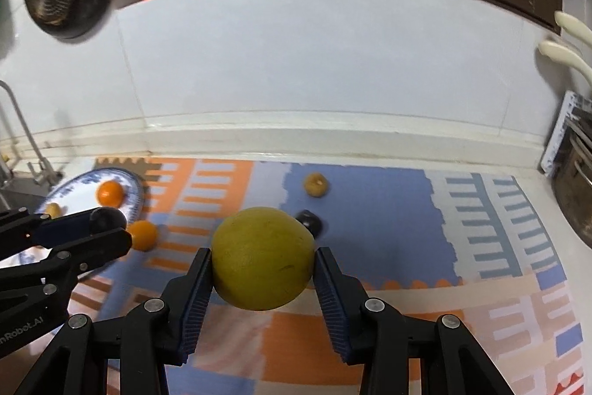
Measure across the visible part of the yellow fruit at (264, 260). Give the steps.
True size ~ 4.5 cm
Endpoints: (260, 311), (269, 207)
Size in the image = sqrt((269 - 260)**2 + (311 - 207)**2) = 104 px
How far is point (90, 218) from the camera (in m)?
0.150
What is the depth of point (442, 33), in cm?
24.5
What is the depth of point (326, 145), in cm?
36.7
